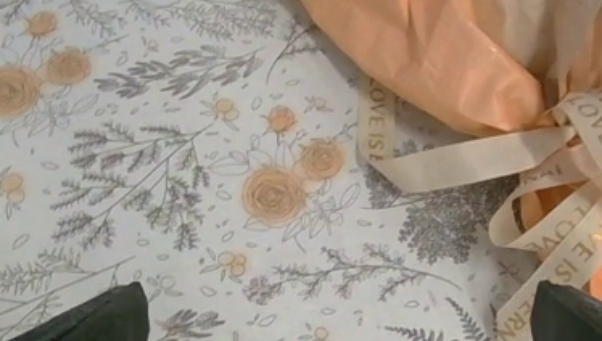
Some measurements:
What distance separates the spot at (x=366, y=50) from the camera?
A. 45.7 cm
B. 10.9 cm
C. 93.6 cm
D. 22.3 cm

A.

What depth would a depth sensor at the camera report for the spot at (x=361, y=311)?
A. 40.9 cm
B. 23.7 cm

A.

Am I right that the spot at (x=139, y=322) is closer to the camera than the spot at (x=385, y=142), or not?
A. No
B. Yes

B.

